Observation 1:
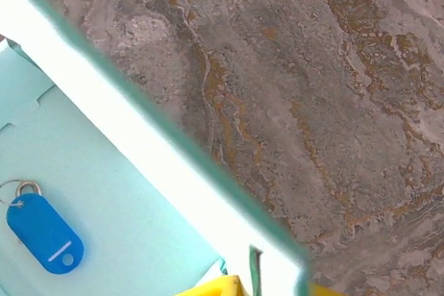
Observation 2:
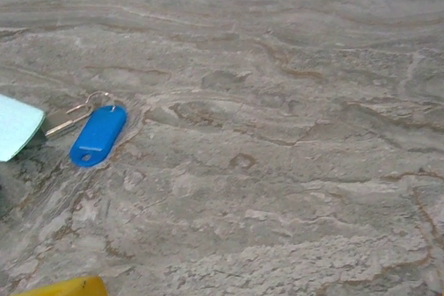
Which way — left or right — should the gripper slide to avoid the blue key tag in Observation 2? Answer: Right
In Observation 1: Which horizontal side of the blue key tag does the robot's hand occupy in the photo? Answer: Right
